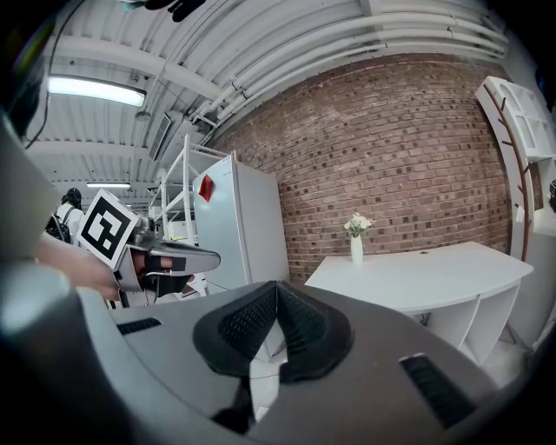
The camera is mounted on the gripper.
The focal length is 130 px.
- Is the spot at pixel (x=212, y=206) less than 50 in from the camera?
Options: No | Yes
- Yes
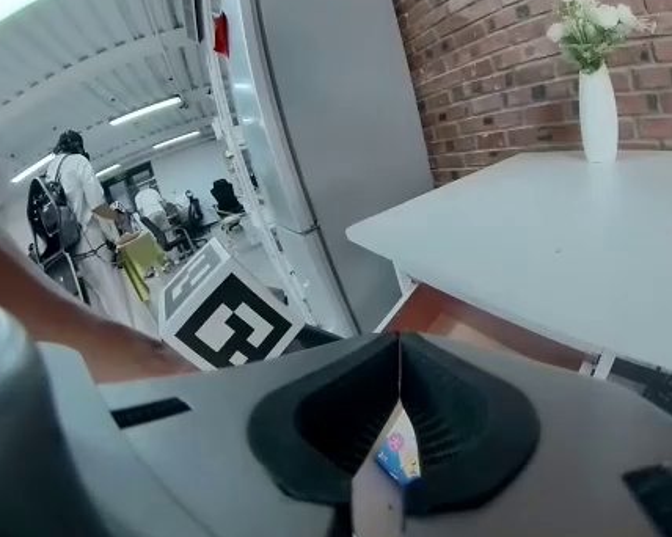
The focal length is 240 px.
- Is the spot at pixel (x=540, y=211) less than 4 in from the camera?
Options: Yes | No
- No
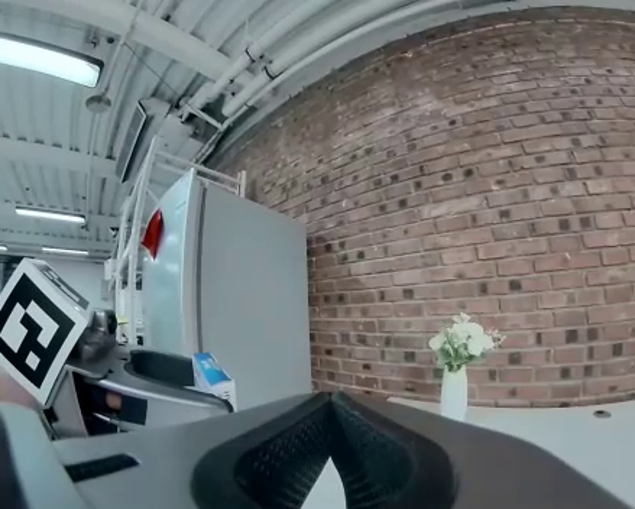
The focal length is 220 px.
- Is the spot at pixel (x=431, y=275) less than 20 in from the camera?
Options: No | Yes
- No
